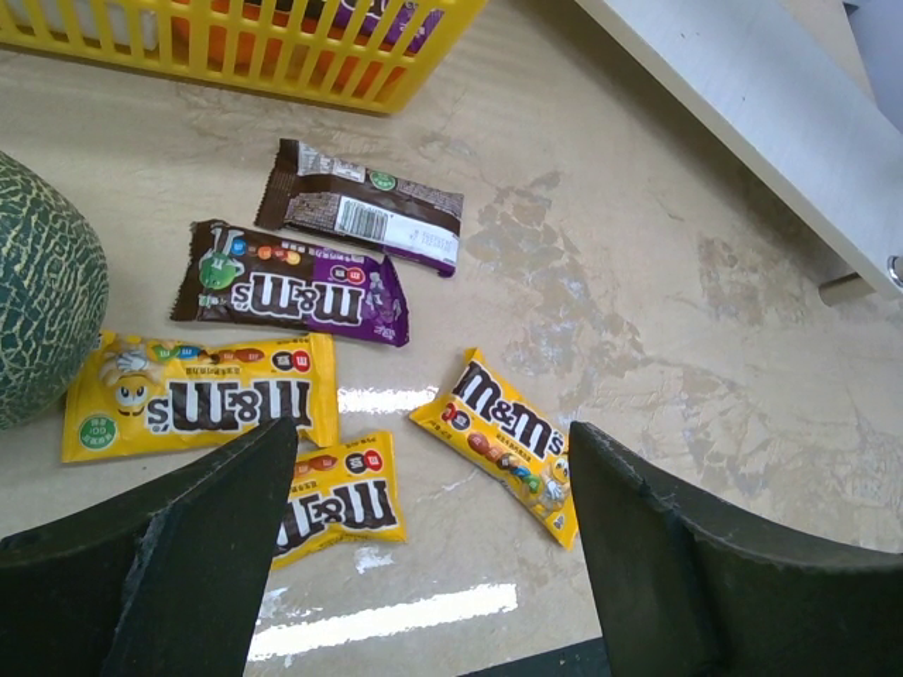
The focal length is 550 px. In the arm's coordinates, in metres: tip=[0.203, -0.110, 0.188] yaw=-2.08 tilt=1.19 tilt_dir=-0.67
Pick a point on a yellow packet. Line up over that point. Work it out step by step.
Yellow packet: at (511, 444)
Where the gripper would land: (327, 475)
Gap right in the picture ≈ 0.108 m
Gap up in the picture ≈ 0.021 m
Picture right, in the arm's axes = (cos(yaw), sin(yaw)) = (cos(-2.08), sin(-2.08)) = (-0.487, -0.873)
Picture up, in the arm's axes = (-sin(yaw), cos(yaw)) = (0.873, -0.487)
Move = gap right * picture right + gap up * picture up = 0.108 * (-0.487, -0.873) + 0.021 * (0.873, -0.487) = (-0.034, -0.105) m
Target = tip + move = (0.203, -0.110) + (-0.034, -0.105) = (0.169, -0.215) m
Distance to move = sqrt((-0.034)^2 + (-0.105)^2) = 0.110 m
Lined up already (within 0.02 m)? 0.110 >= 0.02, so no
